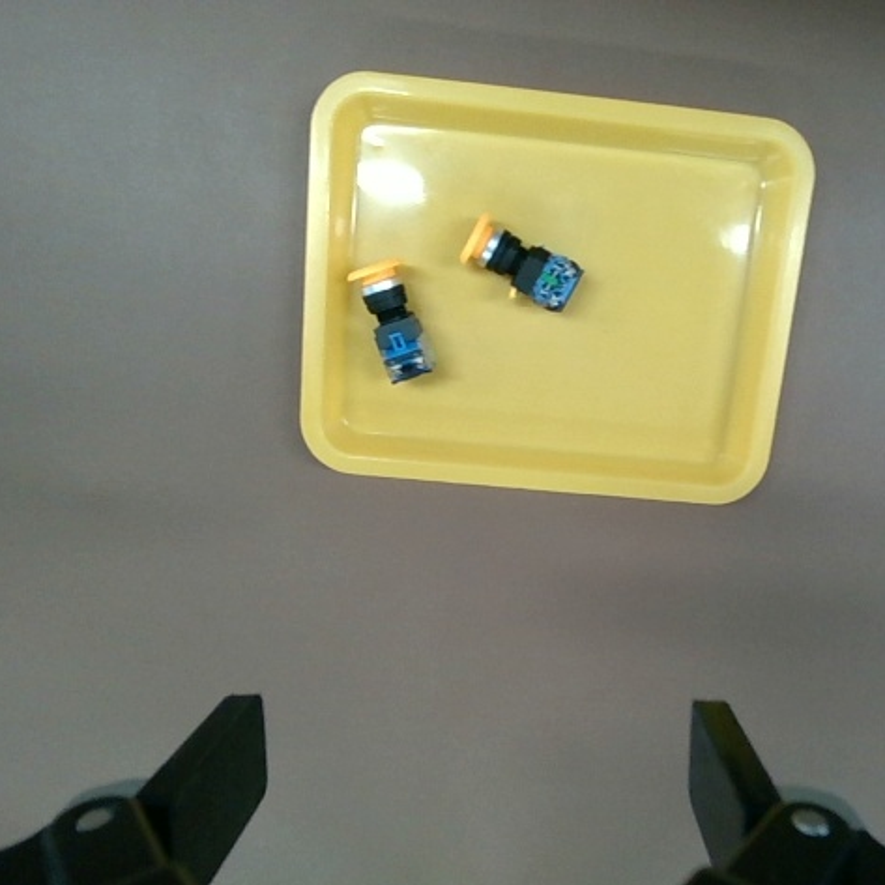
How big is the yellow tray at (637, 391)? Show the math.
Physical span ≈ 33.6 cm
Edges: (306, 267), (791, 315)
Span in pixels = √((791 − 306)² + (315 − 267)²) = 487 px
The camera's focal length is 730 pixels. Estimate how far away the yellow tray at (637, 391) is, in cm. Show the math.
Depth = focal length × physical span / span in pixels = 730 × 33.6 / 487 = 50.4 cm
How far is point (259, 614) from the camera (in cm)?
56.1
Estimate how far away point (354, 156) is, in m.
0.493
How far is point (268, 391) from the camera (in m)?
0.527
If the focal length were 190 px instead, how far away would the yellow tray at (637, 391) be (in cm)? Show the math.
Depth = focal length × physical span / span in pixels = 190 × 33.6 / 487 = 13.1 cm
